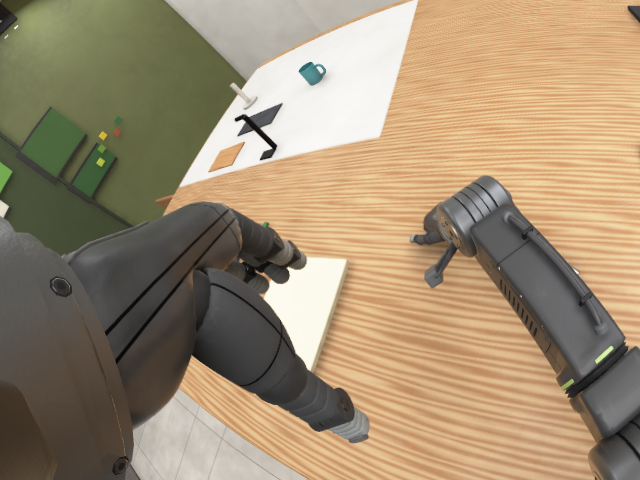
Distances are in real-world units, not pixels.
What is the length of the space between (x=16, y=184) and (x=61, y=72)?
102.2 centimetres

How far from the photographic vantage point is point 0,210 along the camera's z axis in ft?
4.84

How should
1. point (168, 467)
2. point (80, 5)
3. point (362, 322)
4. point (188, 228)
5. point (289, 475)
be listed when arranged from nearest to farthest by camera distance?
1. point (188, 228)
2. point (362, 322)
3. point (289, 475)
4. point (168, 467)
5. point (80, 5)

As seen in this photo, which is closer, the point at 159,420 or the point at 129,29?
the point at 159,420

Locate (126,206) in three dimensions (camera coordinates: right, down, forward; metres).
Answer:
(-1.689, -0.292, 2.381)

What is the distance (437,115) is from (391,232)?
315 mm

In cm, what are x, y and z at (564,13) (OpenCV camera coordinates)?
(71.6, -66.3, 54.8)

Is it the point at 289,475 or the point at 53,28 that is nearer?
the point at 289,475

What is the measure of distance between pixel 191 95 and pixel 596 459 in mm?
3489

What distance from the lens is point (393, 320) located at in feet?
1.58

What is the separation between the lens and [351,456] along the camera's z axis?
15.66 inches

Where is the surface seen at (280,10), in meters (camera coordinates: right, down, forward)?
(-0.364, -2.115, 2.350)

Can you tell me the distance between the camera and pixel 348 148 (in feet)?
2.54

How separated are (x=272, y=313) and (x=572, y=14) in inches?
43.12

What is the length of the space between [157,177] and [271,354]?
2.99m

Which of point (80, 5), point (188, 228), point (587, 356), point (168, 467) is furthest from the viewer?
point (80, 5)

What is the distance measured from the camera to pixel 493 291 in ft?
1.34

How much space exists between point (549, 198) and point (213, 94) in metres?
3.37

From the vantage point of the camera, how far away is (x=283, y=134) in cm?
101.8

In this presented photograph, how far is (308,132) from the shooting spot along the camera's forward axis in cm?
92.6

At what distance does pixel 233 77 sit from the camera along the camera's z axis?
3193mm

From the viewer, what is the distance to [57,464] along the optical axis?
0.069ft

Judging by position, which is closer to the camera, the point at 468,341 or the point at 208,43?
the point at 468,341
